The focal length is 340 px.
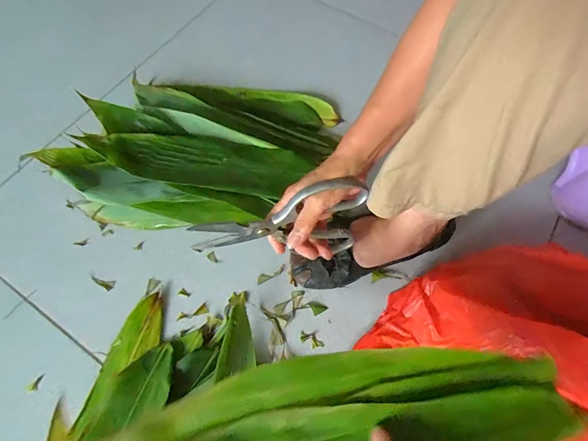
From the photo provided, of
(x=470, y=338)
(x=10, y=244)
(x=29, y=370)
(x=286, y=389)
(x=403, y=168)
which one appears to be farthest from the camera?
(x=10, y=244)

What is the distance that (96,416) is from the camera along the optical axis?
1.358 ft

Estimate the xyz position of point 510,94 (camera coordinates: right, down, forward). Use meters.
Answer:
(0.120, -0.070, 0.189)

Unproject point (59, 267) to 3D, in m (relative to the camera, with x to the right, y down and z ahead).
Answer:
(-0.355, 0.070, 0.516)

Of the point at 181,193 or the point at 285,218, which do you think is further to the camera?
the point at 181,193

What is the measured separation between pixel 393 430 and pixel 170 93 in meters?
0.60

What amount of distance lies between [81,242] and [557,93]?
597 mm

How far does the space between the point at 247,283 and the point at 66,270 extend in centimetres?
27.4

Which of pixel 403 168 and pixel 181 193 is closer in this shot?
pixel 403 168

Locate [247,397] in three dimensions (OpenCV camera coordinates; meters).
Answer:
(-0.036, 0.137, 0.263)

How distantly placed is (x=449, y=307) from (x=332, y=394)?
0.25 meters

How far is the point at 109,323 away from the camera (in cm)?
48.6

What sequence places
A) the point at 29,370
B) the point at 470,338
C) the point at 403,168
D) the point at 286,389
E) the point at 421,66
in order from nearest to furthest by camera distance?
the point at 286,389
the point at 403,168
the point at 421,66
the point at 470,338
the point at 29,370

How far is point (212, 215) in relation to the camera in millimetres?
507

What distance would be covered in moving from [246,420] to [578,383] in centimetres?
33.9

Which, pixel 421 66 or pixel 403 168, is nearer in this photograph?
pixel 403 168

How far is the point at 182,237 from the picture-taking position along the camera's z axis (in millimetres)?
535

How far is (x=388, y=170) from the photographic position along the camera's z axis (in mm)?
301

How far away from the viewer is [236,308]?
465mm

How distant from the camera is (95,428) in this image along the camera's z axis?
0.40 meters

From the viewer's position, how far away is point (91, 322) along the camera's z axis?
0.48 meters

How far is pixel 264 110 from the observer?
0.61m

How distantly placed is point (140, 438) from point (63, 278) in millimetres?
357
